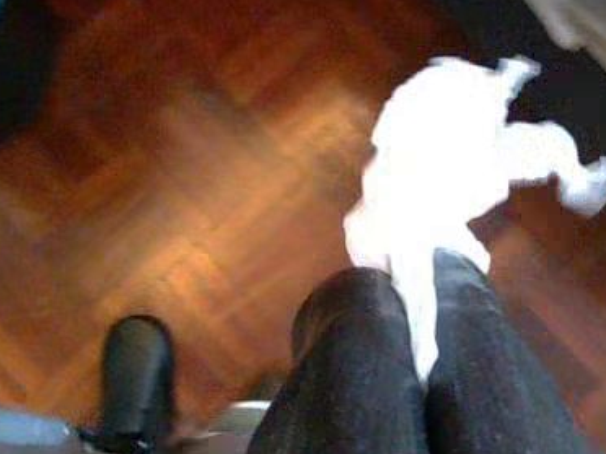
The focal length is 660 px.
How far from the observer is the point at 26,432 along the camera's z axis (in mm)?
402

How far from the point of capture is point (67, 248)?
2.230 feet

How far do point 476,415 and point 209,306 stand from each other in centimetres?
62.3

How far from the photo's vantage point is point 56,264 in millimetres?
680

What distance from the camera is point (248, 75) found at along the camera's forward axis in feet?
2.226

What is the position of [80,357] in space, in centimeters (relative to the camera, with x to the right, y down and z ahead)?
(-22.3, 13.2, 67.5)

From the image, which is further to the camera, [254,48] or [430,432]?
[254,48]

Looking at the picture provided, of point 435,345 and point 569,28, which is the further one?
point 569,28

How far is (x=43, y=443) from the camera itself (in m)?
0.414

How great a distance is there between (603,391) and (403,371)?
0.666 metres

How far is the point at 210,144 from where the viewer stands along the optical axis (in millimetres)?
675

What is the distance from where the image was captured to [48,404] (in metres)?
0.675

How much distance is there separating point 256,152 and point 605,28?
35.2 cm

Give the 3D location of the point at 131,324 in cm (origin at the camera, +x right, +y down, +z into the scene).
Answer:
(-16.9, 9.8, 65.9)

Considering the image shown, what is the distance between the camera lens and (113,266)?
674mm

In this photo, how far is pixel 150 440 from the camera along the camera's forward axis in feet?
2.091

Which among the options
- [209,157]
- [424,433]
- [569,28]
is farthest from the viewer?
[209,157]

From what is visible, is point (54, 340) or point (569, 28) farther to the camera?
point (54, 340)

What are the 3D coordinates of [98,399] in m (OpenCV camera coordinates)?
(-0.205, 0.175, 0.672)

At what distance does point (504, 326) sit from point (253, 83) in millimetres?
632

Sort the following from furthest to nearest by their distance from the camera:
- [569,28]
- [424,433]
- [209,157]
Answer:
1. [209,157]
2. [569,28]
3. [424,433]

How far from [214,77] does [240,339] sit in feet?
0.876
